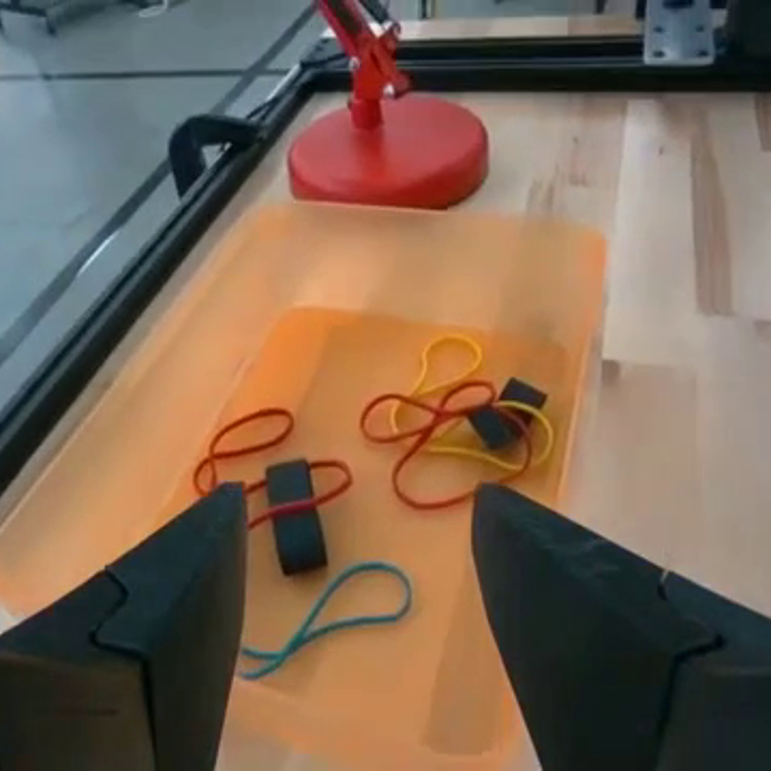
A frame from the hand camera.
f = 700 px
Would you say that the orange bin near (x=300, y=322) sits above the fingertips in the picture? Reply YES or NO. YES
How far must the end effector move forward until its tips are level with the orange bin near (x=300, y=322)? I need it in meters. about 0.302 meters
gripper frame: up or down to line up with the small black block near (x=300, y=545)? down
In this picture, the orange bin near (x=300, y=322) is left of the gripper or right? left
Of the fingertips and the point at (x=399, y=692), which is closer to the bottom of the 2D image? the point at (x=399, y=692)
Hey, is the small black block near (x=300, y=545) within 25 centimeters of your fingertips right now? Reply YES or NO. YES
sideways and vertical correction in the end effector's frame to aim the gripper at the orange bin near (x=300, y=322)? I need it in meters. 0.011 meters to the left, then 0.046 meters down
